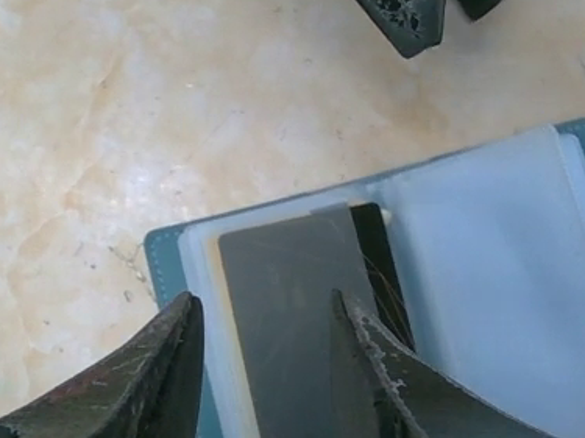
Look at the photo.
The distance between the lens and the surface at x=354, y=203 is 227 mm.
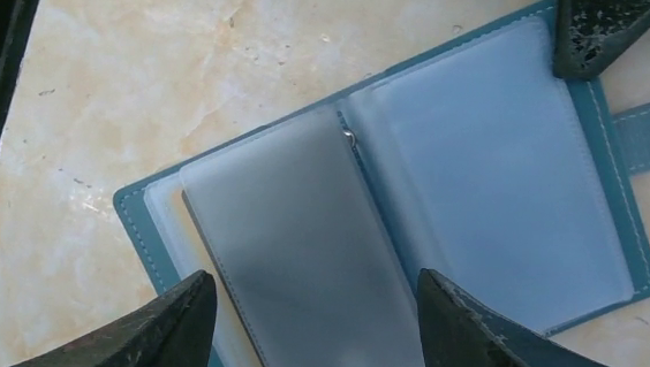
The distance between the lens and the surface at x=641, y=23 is 135 mm.
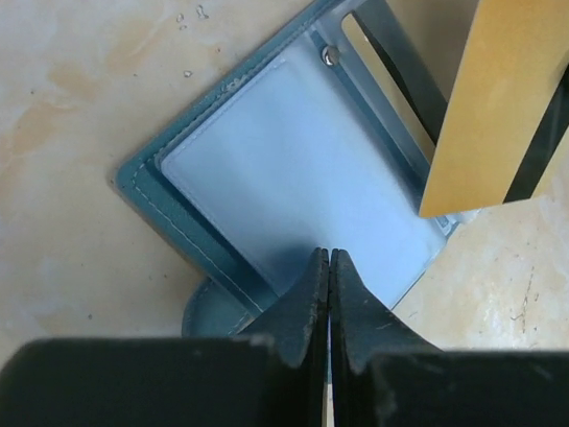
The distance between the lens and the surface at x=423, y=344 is 77 mm.
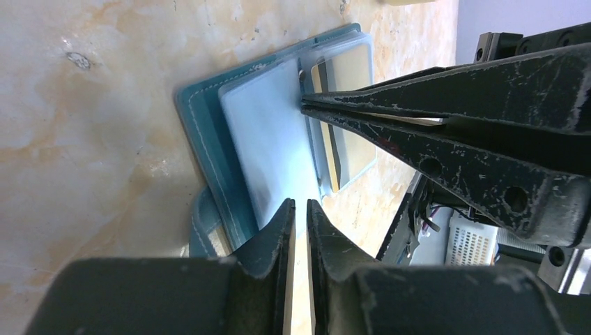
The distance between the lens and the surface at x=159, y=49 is 104 mm.
